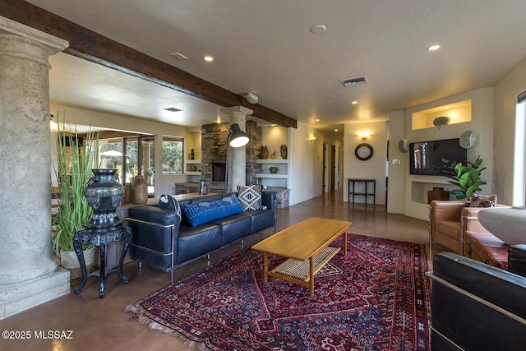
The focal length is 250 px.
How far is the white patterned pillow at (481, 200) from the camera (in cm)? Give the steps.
Edges: (469, 200), (496, 202)
Physical span ≈ 33.8 cm
Span in pixels = √((496 - 469)² + (202 - 200)²) = 27 px
Distance from the camera = focal length · physical span / span in pixels = 250 · 33.8 / 27 = 313.0 cm
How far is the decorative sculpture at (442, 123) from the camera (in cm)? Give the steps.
Edges: (434, 126), (448, 117)
Physical span ≈ 34.4 cm
Span in pixels = √((448 - 434)² + (126 - 117)²) = 17 px
Distance from the camera = focal length · physical span / span in pixels = 250 · 34.4 / 17 = 505.9 cm
